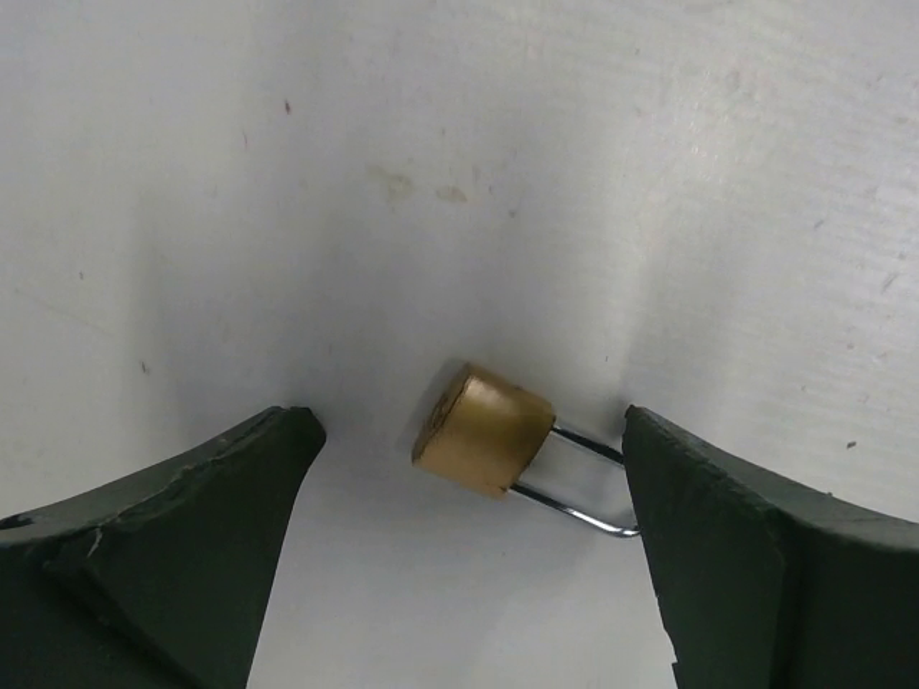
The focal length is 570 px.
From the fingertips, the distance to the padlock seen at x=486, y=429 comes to 0.014 metres.
